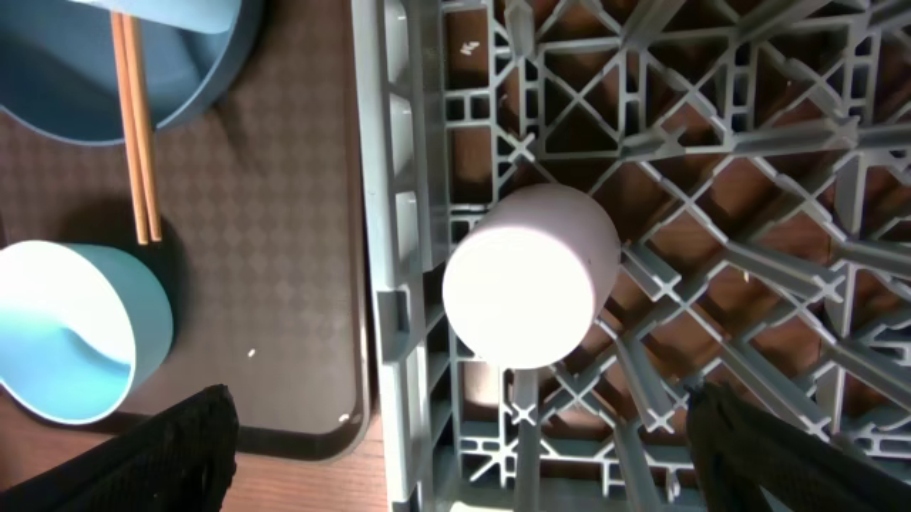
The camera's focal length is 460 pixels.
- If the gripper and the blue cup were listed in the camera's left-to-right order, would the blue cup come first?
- Yes
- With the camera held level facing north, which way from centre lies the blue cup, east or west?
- West
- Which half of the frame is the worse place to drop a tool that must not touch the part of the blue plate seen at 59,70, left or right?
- Left
